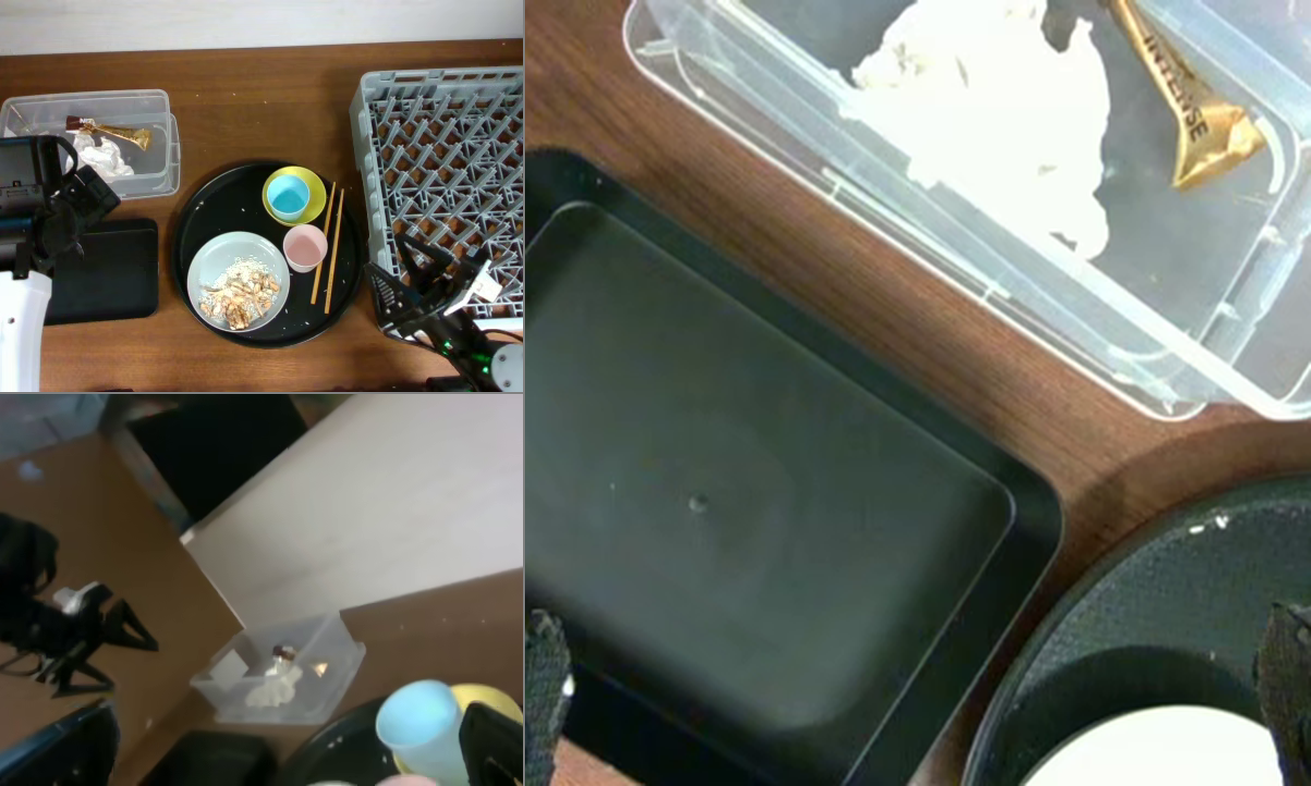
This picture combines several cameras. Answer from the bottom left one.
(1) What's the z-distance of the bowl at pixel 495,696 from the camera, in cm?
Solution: Around 32.1 cm
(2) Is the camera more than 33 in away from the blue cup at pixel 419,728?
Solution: Nope
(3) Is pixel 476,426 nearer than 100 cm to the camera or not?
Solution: Yep
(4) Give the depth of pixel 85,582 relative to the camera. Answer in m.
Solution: Around 0.975 m
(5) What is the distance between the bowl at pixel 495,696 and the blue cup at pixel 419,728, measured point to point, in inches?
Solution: Around 3.1 in
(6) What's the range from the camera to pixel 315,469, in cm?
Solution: Around 71.3 cm
